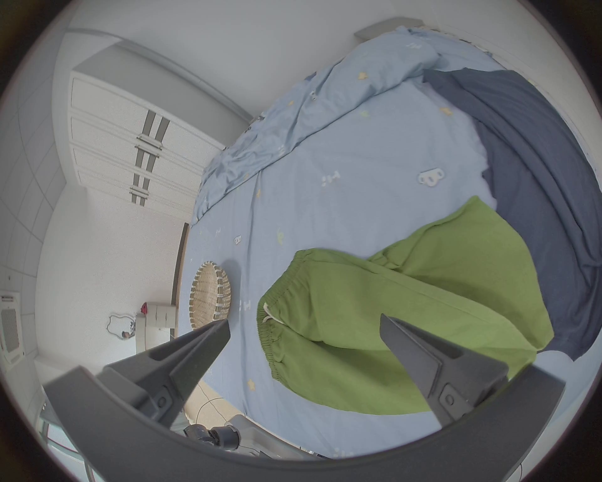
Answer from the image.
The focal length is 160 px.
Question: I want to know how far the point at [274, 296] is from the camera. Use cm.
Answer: I'd estimate 32.4 centimetres.

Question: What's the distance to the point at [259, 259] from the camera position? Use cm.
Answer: Maybe 47.4 centimetres.

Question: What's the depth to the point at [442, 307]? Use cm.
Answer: 14.7 centimetres or so.

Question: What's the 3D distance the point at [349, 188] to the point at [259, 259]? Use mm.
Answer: My estimate is 317 millimetres.

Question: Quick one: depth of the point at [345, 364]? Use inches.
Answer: The camera is 8.3 inches from the point at [345, 364].

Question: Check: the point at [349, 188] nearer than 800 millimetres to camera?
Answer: yes

